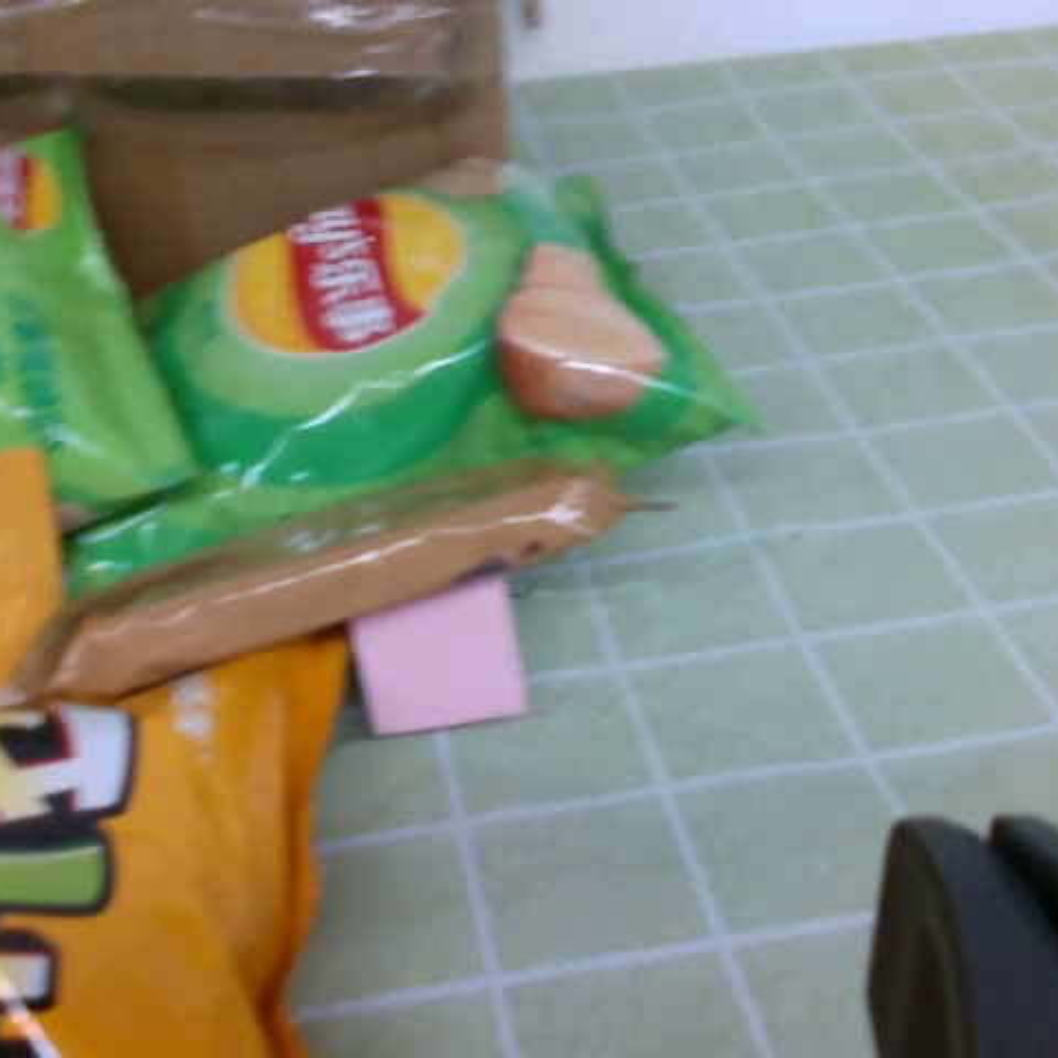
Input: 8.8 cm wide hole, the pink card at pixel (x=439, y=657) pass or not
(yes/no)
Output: yes
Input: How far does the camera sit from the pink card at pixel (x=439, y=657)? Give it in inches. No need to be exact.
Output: Approximately 12 in.
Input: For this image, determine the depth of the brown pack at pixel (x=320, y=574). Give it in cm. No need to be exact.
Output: It's roughly 28 cm from the lens.
